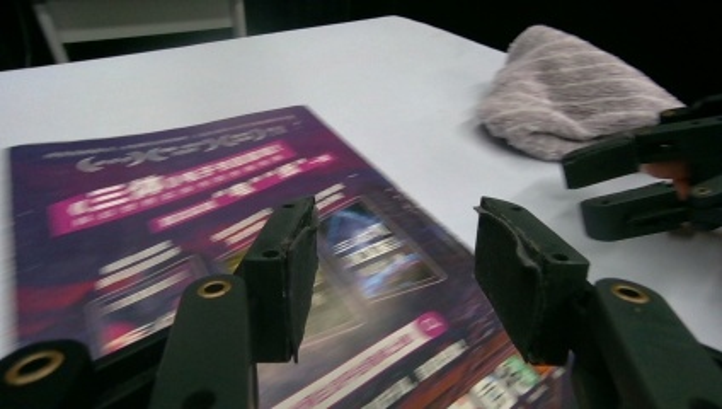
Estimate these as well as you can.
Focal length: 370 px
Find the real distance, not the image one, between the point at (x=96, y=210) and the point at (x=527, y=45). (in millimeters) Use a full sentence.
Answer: The point at (x=96, y=210) and the point at (x=527, y=45) are 346 millimeters apart.
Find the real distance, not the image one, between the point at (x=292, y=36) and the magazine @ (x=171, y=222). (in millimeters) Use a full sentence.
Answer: The point at (x=292, y=36) and the magazine @ (x=171, y=222) are 343 millimeters apart.
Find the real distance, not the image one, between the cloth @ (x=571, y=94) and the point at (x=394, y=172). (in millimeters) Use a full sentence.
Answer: The cloth @ (x=571, y=94) and the point at (x=394, y=172) are 164 millimeters apart.
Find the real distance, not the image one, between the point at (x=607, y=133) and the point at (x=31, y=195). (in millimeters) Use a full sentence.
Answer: The point at (x=607, y=133) and the point at (x=31, y=195) are 379 millimeters apart.
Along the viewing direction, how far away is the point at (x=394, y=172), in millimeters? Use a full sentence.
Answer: Measured from the camera, the point at (x=394, y=172) is 255 millimeters away.
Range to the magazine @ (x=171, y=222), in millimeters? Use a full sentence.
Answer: The estimated depth of the magazine @ (x=171, y=222) from the camera is 190 millimeters.
